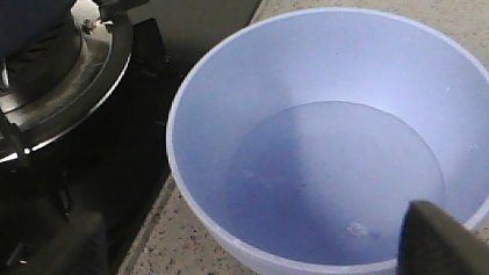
Find the distance between the light blue bowl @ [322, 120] and the camera. Give it in cm. Answer in JSON. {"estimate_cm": 32.5}
left or right of the gripper, the light blue bowl? Answer in JSON. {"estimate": "right"}
